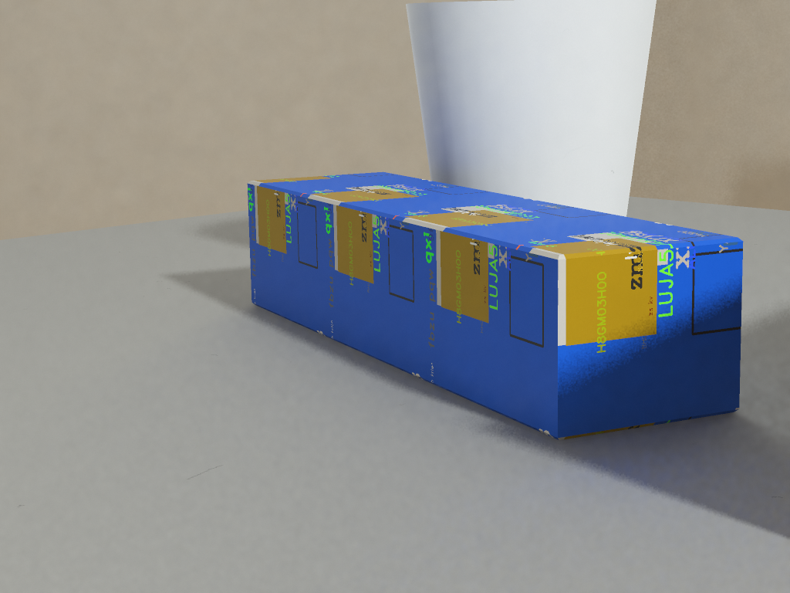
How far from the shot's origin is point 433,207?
37.6 cm

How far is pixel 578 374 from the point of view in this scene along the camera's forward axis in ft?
0.990

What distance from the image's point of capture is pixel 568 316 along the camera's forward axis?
29.9 centimetres

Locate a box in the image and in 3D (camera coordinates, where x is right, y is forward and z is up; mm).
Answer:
(508,297), at (24, 315, 0)

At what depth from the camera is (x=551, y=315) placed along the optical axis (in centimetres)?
29.9

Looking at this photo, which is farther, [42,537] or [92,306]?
[92,306]

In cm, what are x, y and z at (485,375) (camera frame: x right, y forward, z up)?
(2.0, 32.7, -1.7)

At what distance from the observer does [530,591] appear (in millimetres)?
223

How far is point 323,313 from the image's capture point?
0.406 meters

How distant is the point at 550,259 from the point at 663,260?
1.00 inches

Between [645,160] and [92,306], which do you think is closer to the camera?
[92,306]

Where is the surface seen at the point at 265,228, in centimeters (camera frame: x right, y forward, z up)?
(-3.8, 44.0, 2.0)

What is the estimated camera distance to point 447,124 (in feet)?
1.457

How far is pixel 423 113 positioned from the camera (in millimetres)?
459

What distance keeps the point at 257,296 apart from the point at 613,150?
0.377 feet

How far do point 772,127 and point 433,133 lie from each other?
9.714 ft

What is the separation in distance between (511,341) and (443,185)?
4.67 inches

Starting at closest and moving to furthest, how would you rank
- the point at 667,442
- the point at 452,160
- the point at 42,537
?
the point at 42,537, the point at 667,442, the point at 452,160
